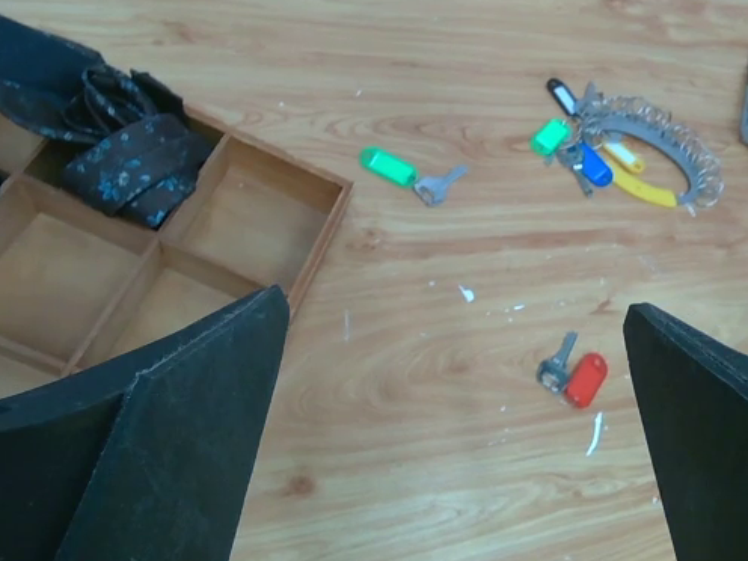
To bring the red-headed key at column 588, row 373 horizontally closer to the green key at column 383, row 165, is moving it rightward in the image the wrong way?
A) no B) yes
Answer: B
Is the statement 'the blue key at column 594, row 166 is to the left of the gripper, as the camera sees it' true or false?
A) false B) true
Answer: A
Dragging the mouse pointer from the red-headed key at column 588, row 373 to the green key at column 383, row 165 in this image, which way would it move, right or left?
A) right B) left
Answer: B
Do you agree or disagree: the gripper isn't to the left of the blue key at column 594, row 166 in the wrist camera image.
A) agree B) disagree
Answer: B
